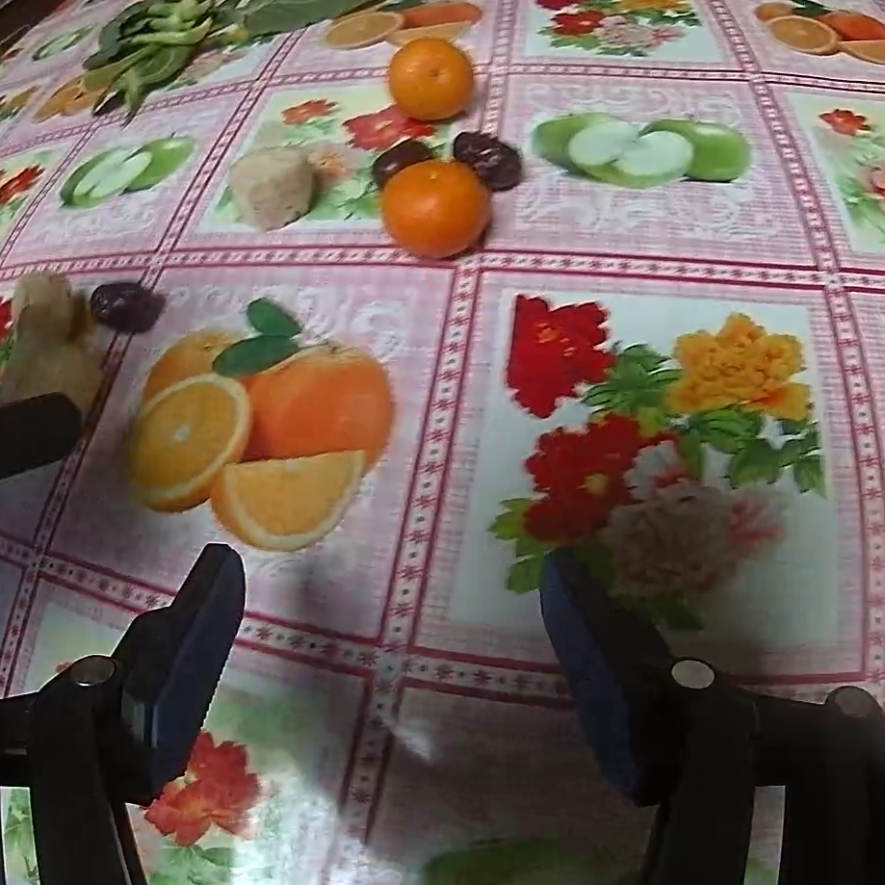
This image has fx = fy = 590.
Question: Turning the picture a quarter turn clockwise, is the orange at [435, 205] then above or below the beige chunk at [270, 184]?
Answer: below

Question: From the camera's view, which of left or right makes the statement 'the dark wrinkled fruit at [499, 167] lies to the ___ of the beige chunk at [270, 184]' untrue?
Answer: left

